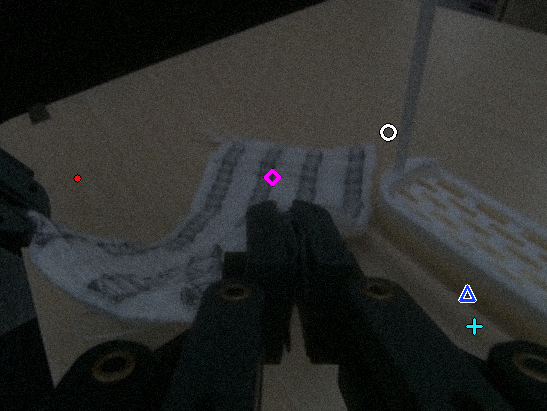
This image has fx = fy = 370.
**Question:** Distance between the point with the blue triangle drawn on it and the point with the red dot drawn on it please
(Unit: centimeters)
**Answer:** roughly 31.7 centimeters

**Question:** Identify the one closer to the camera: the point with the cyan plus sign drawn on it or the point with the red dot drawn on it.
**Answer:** the point with the cyan plus sign drawn on it

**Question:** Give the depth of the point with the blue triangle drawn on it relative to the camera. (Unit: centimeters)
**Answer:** roughly 23.1 centimeters

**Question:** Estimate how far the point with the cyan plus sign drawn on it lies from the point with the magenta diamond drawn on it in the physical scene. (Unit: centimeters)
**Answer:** roughly 17.3 centimeters

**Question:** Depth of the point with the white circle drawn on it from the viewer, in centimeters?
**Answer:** roughly 34.3 centimeters

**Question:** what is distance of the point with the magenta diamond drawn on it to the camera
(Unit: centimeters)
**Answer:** roughly 30.9 centimeters

